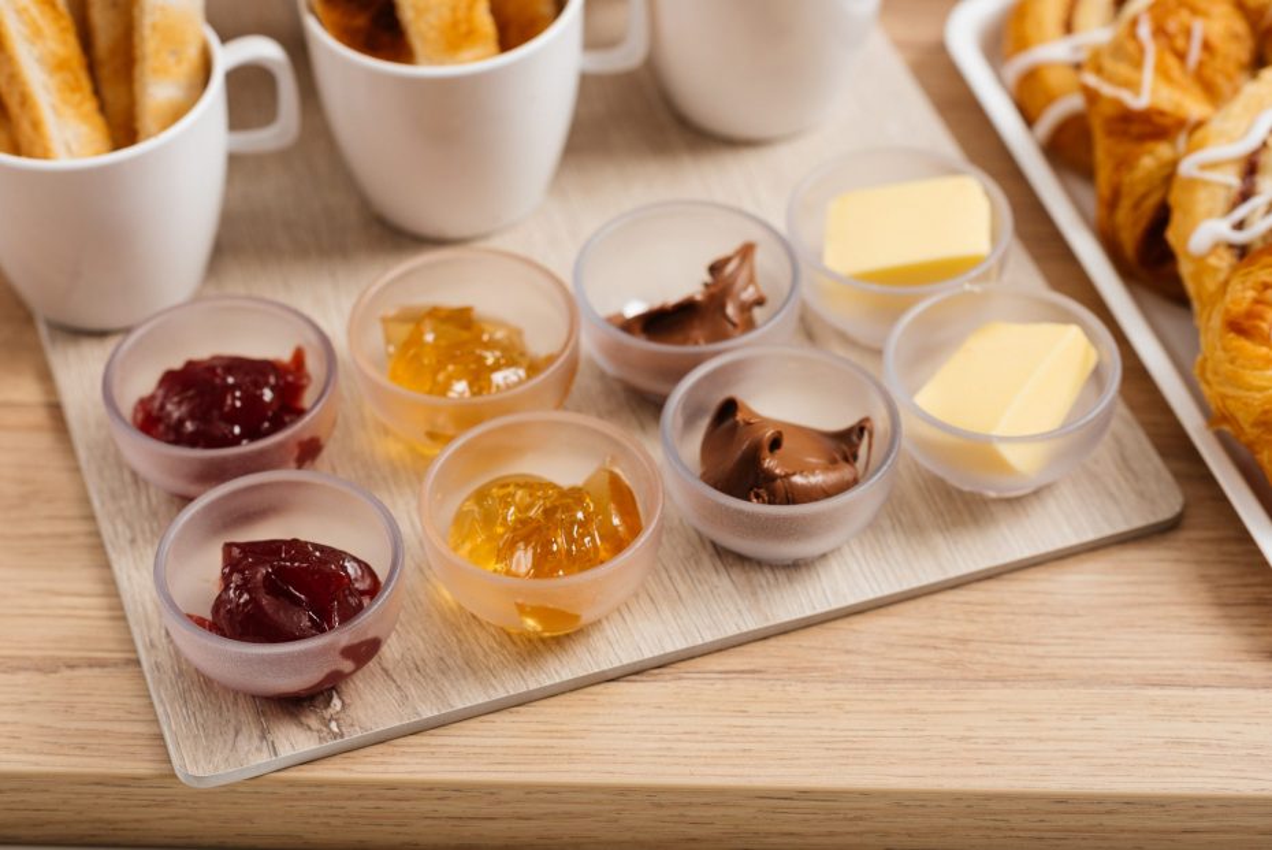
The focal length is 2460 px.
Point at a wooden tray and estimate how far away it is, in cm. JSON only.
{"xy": [691, 585], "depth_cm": 65.1}
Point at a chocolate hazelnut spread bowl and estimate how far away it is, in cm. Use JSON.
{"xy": [781, 451], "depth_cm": 63.9}
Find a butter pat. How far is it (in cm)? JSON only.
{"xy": [1011, 388], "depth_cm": 66.1}
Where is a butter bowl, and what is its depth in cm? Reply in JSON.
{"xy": [982, 448], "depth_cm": 65.3}
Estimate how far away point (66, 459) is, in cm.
68.6
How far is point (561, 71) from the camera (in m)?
0.713
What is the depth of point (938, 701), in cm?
62.9
